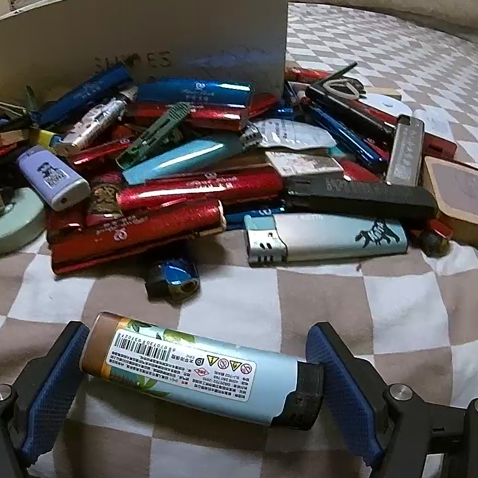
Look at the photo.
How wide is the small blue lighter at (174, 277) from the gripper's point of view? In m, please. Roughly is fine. I'd say 0.02 m.
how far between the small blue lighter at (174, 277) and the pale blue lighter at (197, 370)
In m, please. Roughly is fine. It's about 0.04 m.
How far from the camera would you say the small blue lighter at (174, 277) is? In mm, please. It's 130 mm away.
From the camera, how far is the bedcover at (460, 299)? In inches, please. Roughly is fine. 5 in.
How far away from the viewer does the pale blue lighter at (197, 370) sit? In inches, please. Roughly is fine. The pale blue lighter at (197, 370) sits about 4 in away.
